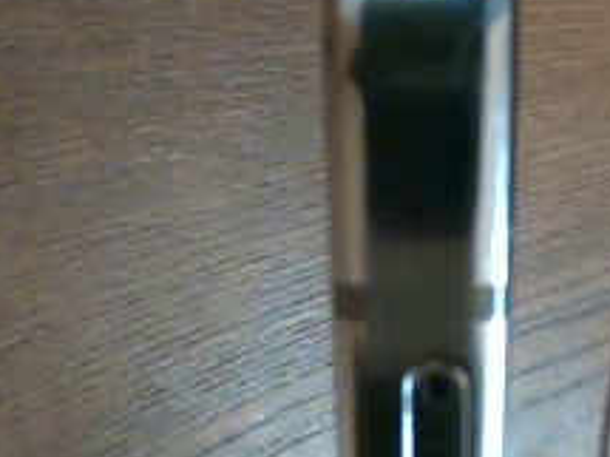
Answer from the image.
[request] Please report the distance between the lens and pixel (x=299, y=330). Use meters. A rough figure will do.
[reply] Approximately 0.19 meters.
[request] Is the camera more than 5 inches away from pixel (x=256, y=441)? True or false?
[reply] true
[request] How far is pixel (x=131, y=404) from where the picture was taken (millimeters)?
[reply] That's 170 millimeters.
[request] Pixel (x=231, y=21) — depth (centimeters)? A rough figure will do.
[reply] Close to 18 centimeters.
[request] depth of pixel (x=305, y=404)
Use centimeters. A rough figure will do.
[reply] Depth: 20 centimeters.
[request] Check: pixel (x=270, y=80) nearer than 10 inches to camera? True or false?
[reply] true
